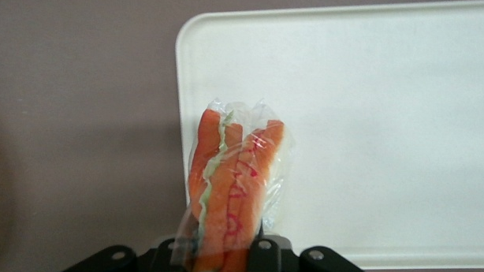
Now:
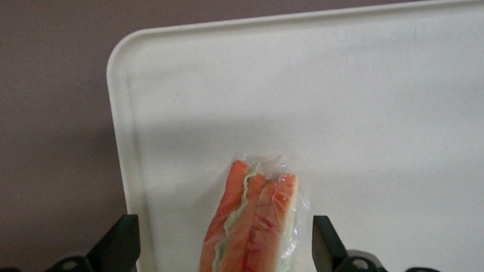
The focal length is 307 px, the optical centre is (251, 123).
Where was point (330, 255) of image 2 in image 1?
on the gripper
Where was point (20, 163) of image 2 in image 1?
[104, 111]
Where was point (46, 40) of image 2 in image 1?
[131, 18]
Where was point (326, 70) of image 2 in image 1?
[343, 53]
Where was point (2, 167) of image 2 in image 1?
[91, 113]
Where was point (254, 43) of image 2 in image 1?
[289, 29]
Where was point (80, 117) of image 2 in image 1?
[152, 78]
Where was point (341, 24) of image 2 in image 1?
[358, 17]
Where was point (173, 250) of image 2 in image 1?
hidden
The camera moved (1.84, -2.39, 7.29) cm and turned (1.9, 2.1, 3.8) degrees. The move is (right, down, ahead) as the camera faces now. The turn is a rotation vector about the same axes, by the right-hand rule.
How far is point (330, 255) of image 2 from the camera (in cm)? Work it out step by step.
Match in image 1: it moves with the camera, so can't triangulate
Depth by eye ≈ 11.4 cm
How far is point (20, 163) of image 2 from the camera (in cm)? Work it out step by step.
Match in image 1: (104, 111)
Lens distortion: small
With the camera's turn undone = (104, 111) rotated by (-1.9, -2.1, -3.8) degrees = (90, 131)
Parallax in x = 90 - 20 = 70 px
Pixels from centre = 90 - 251 = -161 px
Depth = (focal length · move right - pixels from centre · move ahead) / parallax = (307 · 1.84 - (-161) · 7.29) / 70 = (564.88 - (-1173.69)) / 70 = 1738.57 / 70 = 24.8 cm
